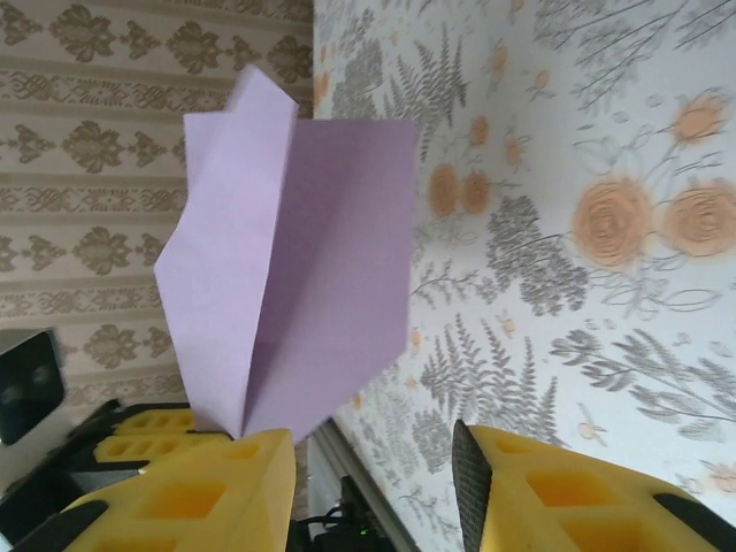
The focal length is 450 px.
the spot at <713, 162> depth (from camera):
16.5 cm
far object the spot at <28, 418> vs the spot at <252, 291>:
the spot at <28, 418>
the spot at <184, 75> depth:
62.3 cm
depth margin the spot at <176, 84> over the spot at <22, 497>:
43.2 cm
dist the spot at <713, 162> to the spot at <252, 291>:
17.8 cm
